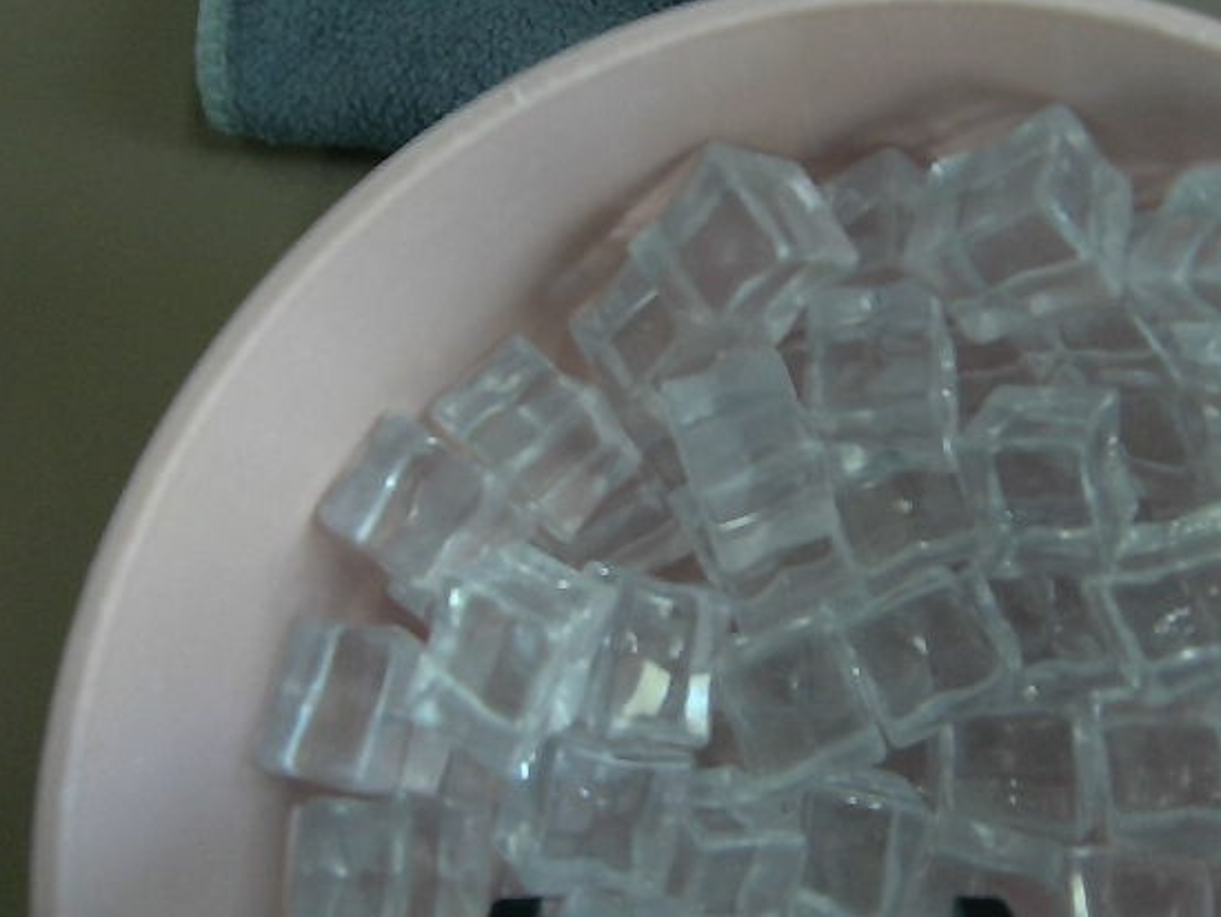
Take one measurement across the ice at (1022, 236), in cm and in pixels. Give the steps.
True span ≈ 2.7 cm
Edges: (980, 149), (1060, 313)
Span in the image = √((1060 - 980)² + (313 - 149)²) = 182 px
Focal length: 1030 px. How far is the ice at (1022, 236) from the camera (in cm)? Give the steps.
Depth = focal length × true span / span in the image = 1030 × 2.7 / 182 = 15.3 cm
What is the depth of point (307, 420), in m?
0.132
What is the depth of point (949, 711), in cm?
16.6
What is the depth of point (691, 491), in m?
0.161
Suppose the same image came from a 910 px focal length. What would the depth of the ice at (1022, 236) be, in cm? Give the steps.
Depth = focal length × true span / span in the image = 910 × 2.7 / 182 = 13.5 cm
